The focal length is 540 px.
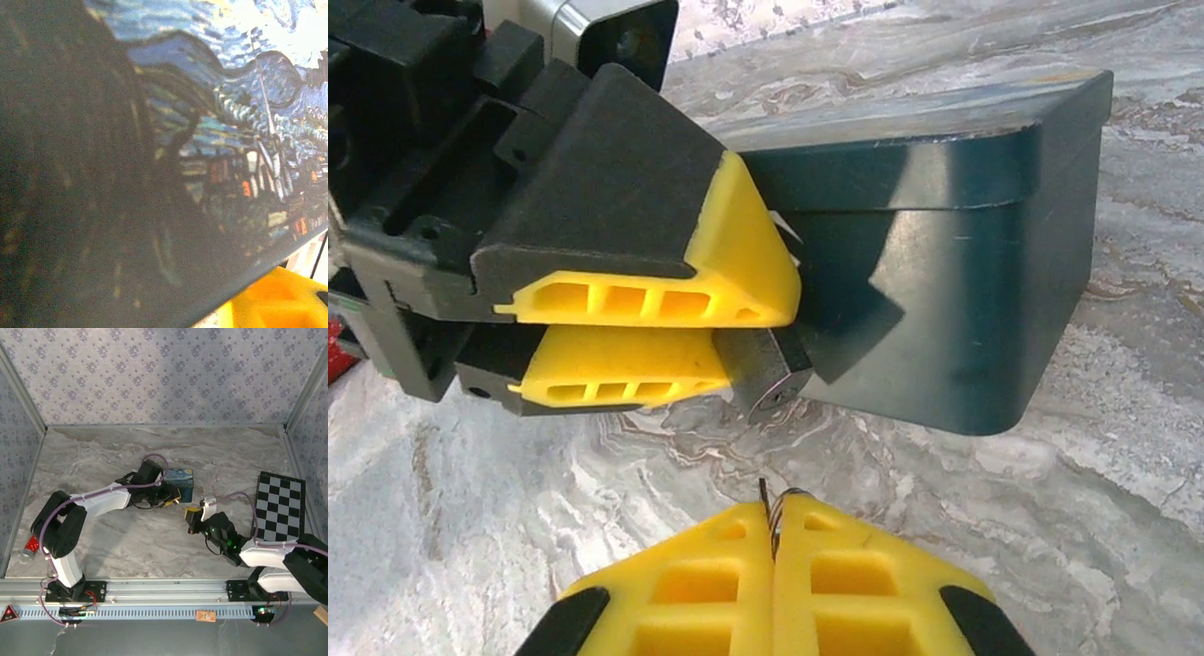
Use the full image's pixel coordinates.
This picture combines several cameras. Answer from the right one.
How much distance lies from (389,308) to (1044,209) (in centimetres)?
12.9

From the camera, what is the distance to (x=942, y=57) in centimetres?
38.2

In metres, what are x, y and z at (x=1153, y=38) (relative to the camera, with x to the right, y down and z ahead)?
(0.214, -0.161, 0.294)

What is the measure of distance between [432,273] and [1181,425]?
0.666 ft

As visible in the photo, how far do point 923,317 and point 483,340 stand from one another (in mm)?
102

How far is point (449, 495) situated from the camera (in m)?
0.291

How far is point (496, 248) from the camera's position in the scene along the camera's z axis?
3.37 inches

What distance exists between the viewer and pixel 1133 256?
211 millimetres

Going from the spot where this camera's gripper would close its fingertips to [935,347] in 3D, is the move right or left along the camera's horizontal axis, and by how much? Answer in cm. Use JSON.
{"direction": "right", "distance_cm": 3.7}

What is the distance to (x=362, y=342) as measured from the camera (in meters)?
0.111

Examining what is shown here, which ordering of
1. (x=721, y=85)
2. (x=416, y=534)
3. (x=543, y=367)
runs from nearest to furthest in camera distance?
(x=543, y=367), (x=416, y=534), (x=721, y=85)

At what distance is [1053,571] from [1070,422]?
50 millimetres

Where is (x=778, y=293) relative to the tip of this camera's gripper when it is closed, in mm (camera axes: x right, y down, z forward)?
(1, -43, 26)

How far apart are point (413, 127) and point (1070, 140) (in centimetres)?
12.8

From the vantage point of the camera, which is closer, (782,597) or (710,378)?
(782,597)

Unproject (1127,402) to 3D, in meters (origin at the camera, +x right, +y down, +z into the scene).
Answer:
(0.119, 0.025, 0.176)

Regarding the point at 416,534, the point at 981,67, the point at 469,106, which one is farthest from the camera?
the point at 981,67

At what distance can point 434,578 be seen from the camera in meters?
0.254

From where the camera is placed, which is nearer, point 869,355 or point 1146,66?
point 869,355

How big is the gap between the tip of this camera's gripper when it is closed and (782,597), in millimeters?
32

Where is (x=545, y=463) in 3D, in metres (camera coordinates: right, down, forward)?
(-0.116, 0.070, 0.276)

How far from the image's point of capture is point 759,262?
0.116 metres

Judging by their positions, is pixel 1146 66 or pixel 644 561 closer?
pixel 644 561

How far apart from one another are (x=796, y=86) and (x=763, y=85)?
0.047 metres

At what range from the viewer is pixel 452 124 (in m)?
0.097

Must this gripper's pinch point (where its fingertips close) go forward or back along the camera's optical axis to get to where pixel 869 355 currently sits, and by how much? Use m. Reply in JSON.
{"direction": "forward", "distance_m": 0.041}

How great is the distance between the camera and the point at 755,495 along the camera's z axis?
21.1 cm
